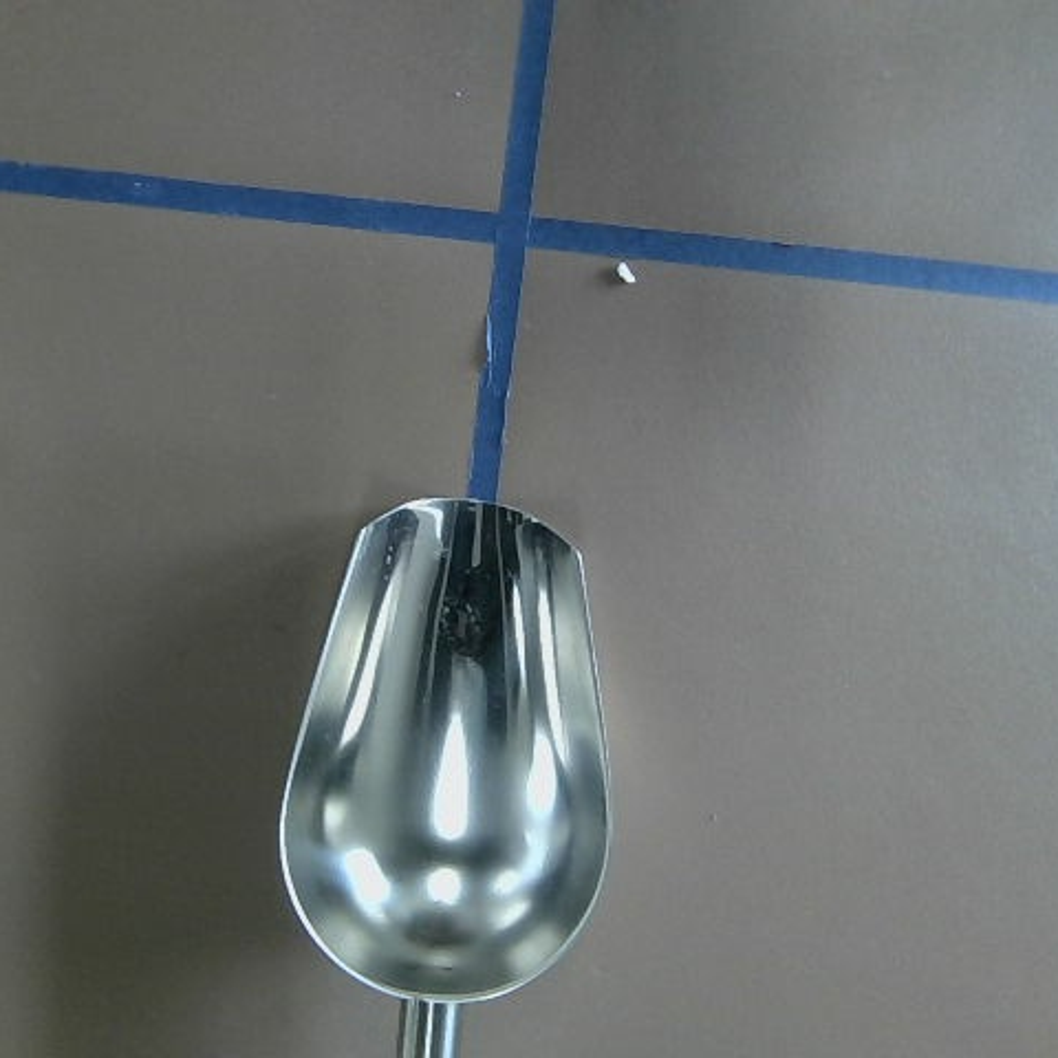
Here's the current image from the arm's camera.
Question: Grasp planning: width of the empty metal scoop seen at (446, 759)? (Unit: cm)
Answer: I'd put it at 9.7 cm.

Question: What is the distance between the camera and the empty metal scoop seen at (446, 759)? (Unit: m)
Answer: Somewhere near 0.310 m.

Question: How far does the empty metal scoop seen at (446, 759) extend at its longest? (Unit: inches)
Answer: It measures roughly 5.9 in.

